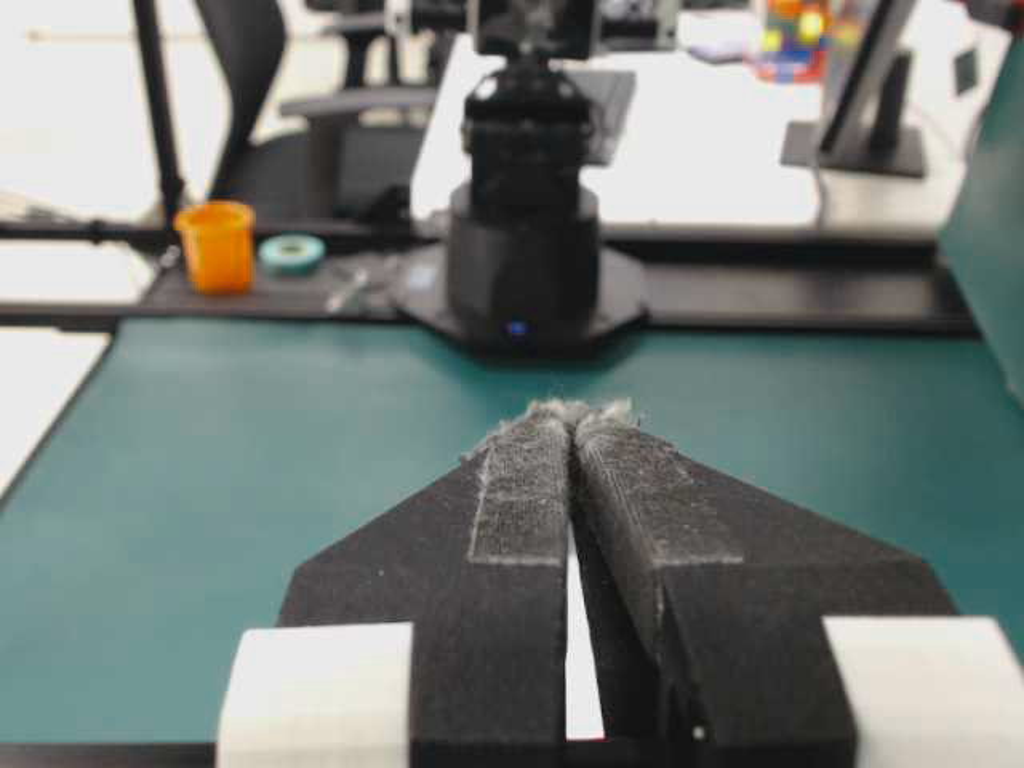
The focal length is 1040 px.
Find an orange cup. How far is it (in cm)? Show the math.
Location: (216, 244)
Edge pixels: (183, 248), (253, 248)
Size in pixels = 253 - 183 = 70 px
Real size: about 5.5 cm
Distance = focal length * real size / size in pixels = 1040 * 5.5 / 70 = 81.7 cm
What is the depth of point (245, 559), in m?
0.573
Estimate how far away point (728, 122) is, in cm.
134.0
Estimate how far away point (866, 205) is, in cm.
110.1
